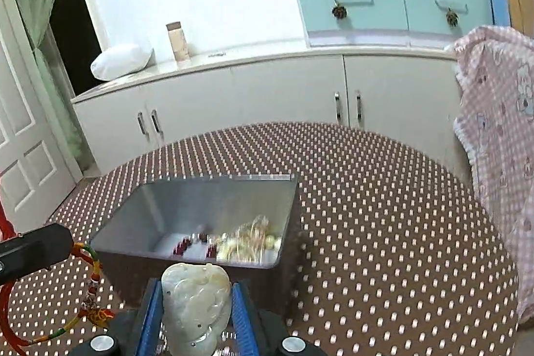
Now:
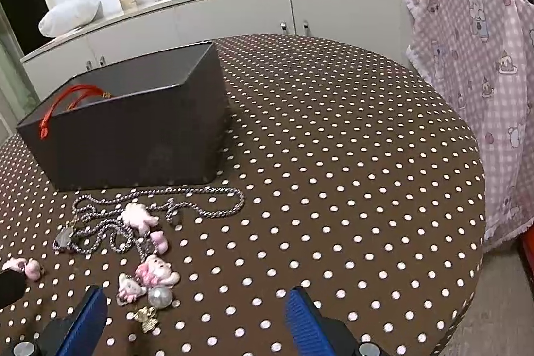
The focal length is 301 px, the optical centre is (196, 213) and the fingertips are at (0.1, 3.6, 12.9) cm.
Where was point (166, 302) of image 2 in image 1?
out of view
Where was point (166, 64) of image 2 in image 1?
[257, 195]
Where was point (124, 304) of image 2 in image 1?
out of view
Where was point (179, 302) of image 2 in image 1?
out of view
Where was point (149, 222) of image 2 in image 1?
out of view
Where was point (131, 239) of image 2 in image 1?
out of view
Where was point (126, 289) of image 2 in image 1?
out of view
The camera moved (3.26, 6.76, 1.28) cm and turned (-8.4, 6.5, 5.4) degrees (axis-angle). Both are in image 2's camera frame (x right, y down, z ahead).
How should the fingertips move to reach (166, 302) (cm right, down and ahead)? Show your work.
Same point in image 1: out of view, so can't triangulate
Depth ≈ 13.3 cm
Right of the camera ≈ -1.4 cm
Down from the camera ≈ 4.1 cm
Offset = (right, down, depth) - fingertips = (-1.4, 4.1, 13.3) - (0.1, 3.6, 12.9) = (-1.5, 0.5, 0.4) cm
Is that point where the fingertips would close? yes
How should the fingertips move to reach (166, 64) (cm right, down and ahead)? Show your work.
Same point in image 1: (257, 195)
Lens distortion: too large to triangulate
Depth ≈ 22.5 cm
Right of the camera ≈ -2.4 cm
Down from the camera ≈ -12.2 cm
Offset = (right, down, depth) - fingertips = (-2.4, -12.2, 22.5) - (0.1, 3.6, 12.9) = (-2.5, -15.8, 9.6) cm
Is that point where the fingertips would close? no
